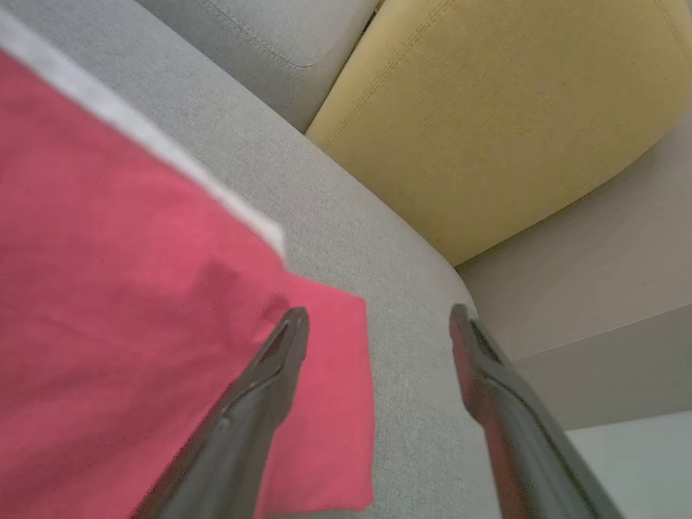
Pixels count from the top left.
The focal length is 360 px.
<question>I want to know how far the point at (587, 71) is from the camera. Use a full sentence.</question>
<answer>Seen from the camera, the point at (587, 71) lies at a depth of 0.332 m.</answer>
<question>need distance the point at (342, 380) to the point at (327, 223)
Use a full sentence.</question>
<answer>The segment joining the point at (342, 380) and the point at (327, 223) has a length of 0.141 m.</answer>
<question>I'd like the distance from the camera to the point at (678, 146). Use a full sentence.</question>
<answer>The estimated depth of the point at (678, 146) from the camera is 0.379 m.</answer>
